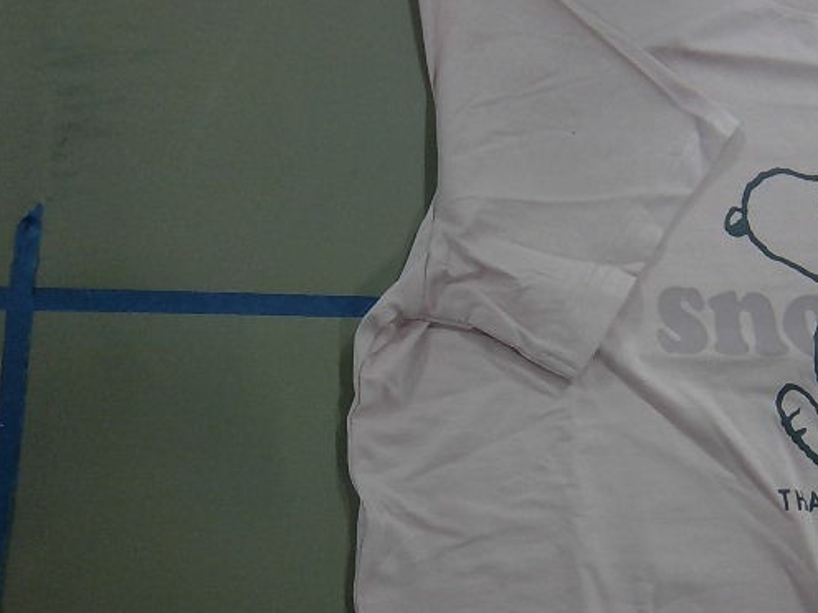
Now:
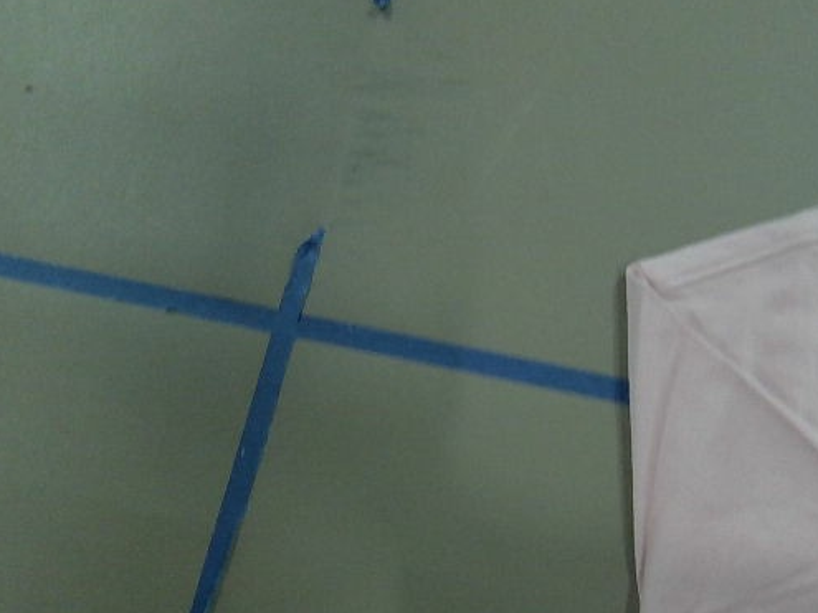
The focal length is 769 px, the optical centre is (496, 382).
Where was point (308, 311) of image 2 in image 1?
[41, 283]
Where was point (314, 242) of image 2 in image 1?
[34, 217]
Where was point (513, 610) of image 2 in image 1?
[294, 509]
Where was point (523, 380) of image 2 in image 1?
[266, 313]
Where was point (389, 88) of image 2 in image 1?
[82, 61]
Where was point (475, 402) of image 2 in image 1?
[225, 339]
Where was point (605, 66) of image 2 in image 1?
[290, 25]
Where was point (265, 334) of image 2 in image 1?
[0, 312]
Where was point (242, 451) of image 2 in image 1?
[1, 426]
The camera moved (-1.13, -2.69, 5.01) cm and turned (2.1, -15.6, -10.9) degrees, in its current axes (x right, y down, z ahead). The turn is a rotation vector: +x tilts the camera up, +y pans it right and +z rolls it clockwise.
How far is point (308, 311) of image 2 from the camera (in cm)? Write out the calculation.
Same point in image 1: (41, 283)
Lens distortion: small
Corrected for the turn = (41, 283) rotated by (-2.1, 15.6, 10.9) degrees = (311, 264)
Parallax in y = 264 - 311 = -47 px
Pixels from centre = 264 - 382 = -118 px
Depth = (focal length · move down - pixels from centre · move ahead) / parallax = (769 · (-2.69) - (-118) · 5.01) / (-47) = (-2068.61 - (-591.18)) / (-47) = -1477.43 / (-47) = 31.4 cm
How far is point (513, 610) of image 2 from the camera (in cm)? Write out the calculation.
Same point in image 1: (294, 509)
Lens distortion: small
Corrected for the turn = (294, 509) rotated by (-2.1, 15.6, 10.9) degrees = (484, 513)
Parallax in y = 513 - 610 = -97 px
Pixels from centre = 513 - 382 = 131 px
Depth = (focal length · move down - pixels from centre · move ahead) / parallax = (769 · (-2.69) - 131 · 5.01) / (-97) = (-2068.61 - 656.31) / (-97) = -2724.92 / (-97) = 28.1 cm
